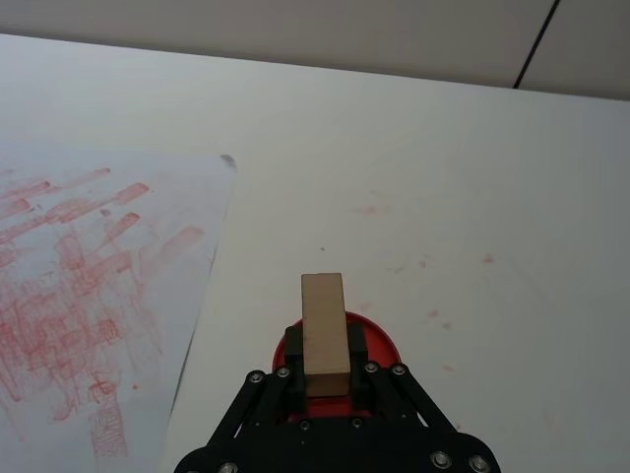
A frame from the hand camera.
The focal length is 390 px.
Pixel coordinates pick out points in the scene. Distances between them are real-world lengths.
<question>how far apart the point at (464,374) and the point at (129,381)
Round it.</question>
<answer>7 inches</answer>
<question>The wooden stamp at (325,301) or the point at (464,374): which one is nearer the camera?</question>
<answer>The wooden stamp at (325,301)</answer>
<question>distance between the point at (396,64) and the point at (494,382)? Round it.</question>
<answer>12 inches</answer>
<question>whether the point at (129,381) is farther from the viewer than the point at (92,241)</question>
<answer>No</answer>
<question>Find which of the point at (396,64) and the point at (369,168) lies farther from the camera.</question>
<answer>The point at (396,64)</answer>
